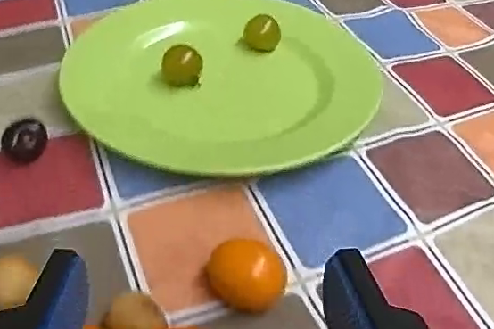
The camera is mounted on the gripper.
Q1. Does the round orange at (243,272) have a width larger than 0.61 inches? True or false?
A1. True.

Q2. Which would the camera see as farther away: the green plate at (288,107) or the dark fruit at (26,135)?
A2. The green plate.

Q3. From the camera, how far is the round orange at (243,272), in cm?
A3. About 23.5 centimeters.

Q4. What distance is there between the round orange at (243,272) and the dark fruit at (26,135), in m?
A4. About 0.156 meters.

